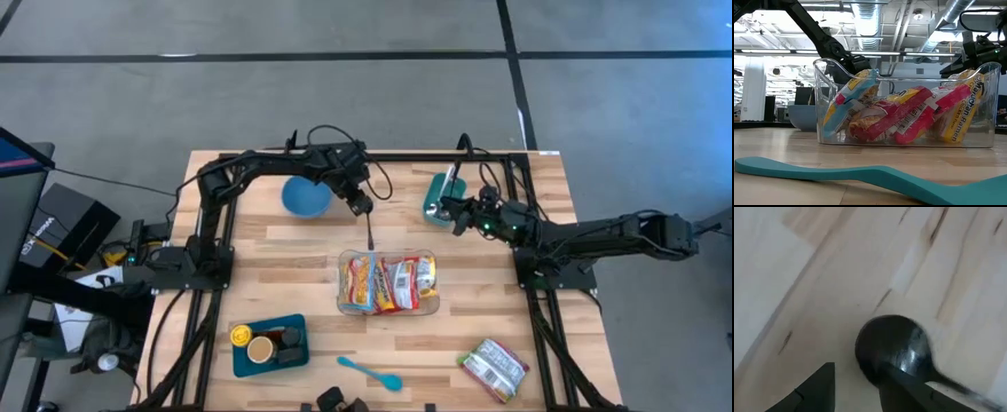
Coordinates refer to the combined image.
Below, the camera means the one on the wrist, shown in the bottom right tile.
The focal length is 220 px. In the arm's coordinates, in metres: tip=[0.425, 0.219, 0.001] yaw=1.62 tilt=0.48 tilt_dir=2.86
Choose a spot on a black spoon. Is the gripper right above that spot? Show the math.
Black spoon: at (893, 345)
Going straight down, the gripper lands at: (855, 371)
Error right in the image ≈ 0.017 m
Error up in the image ≈ 0.013 m
Image right, in the arm's axes = (cos(yaw), sin(yaw)) = (cos(1.62), sin(1.62)) = (-0.049, 0.999)
Image up, in the arm's axes = (-sin(yaw), cos(yaw)) = (-0.999, -0.049)
Move = error right × image right + error up × image up = 0.017 × (-0.049, 0.999) + 0.013 × (-0.999, -0.049) = (-0.014, 0.016) m
Goal = tip + move = (0.425, 0.219) + (-0.014, 0.016) = (0.411, 0.235) m
Distance to move = √((-0.014)² + 0.016²) = 0.021 m
Lined up (within 0.02 m)? 0.021 ≥ 0.02, so no
